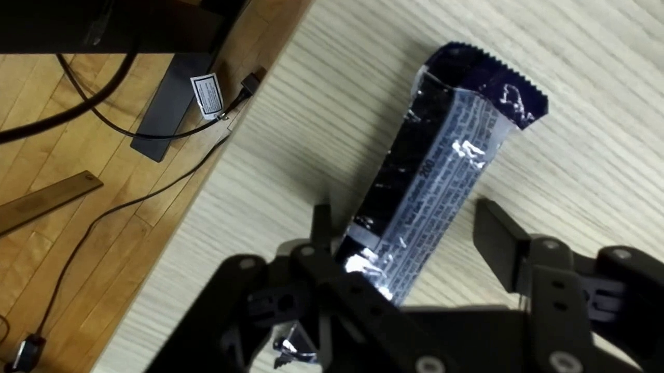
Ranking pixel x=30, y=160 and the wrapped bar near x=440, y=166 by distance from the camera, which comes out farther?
pixel x=30, y=160

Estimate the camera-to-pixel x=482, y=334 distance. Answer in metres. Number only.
0.086

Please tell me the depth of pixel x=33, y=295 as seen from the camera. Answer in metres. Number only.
1.030

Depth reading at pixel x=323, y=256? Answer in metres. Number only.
0.115

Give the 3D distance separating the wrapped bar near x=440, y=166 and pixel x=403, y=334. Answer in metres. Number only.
0.073

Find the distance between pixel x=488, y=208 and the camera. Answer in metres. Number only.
0.153

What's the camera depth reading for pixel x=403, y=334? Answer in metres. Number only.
0.076

